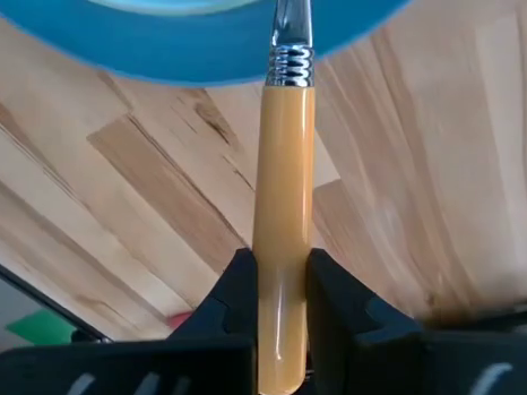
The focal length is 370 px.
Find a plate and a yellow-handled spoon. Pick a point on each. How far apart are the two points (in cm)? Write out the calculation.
Plate: pixel (200, 50), depth ~ 16.8 cm
Yellow-handled spoon: pixel (283, 204), depth ~ 9.6 cm
Offset in the image plane ~ 7.7 cm
Depth offset = 16.8 - 9.6 = 7.2 cm
Straight-line distance = sqrt(offset in the image plane**2 + depth offset**2) = sqrt(7.7**2 + 7.2**2) = 10.5 cm
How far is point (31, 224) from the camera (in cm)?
29.3
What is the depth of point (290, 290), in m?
0.098
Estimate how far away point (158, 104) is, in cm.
21.3
